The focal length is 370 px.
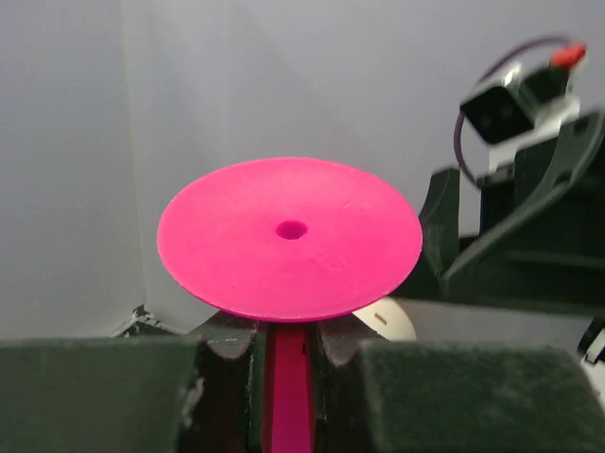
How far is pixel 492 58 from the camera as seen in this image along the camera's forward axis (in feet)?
1.614

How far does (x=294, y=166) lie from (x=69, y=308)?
0.786 metres

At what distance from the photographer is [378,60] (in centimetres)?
54.2

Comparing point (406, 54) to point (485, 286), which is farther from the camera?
point (406, 54)

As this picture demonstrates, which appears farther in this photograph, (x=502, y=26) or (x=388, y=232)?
(x=502, y=26)

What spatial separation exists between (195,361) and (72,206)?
792mm

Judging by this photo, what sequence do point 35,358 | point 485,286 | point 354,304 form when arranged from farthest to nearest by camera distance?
point 485,286 > point 354,304 > point 35,358

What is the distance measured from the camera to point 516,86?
231 mm

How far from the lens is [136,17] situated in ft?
2.231

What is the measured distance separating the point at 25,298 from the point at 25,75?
0.381 meters

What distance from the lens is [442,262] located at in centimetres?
23.9

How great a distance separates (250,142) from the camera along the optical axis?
0.670 meters

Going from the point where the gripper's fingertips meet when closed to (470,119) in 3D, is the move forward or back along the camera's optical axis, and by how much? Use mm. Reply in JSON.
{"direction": "forward", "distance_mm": 116}

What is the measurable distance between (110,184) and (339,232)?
78.3 cm

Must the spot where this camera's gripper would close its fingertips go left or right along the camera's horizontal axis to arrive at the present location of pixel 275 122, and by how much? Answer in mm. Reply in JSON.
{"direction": "left", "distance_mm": 33}

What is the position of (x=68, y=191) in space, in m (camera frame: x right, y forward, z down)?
(-0.427, 0.691, -0.072)

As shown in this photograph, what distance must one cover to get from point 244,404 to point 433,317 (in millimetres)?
691

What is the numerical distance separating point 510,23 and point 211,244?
54.9 centimetres

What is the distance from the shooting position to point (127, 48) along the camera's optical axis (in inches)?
28.06

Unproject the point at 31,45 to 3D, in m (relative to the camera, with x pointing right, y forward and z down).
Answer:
(-0.417, 0.578, -0.290)

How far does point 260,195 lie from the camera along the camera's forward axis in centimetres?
12.1

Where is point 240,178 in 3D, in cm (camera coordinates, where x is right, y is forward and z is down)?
(-1.9, 12.7, -1.7)

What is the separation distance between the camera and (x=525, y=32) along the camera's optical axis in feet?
1.544

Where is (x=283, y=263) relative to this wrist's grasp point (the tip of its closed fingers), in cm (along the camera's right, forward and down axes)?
(-0.2, -5.0, -1.0)

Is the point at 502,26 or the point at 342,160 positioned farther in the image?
the point at 342,160

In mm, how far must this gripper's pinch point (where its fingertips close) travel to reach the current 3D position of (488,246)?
88

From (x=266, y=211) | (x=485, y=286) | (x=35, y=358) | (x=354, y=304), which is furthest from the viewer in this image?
(x=485, y=286)
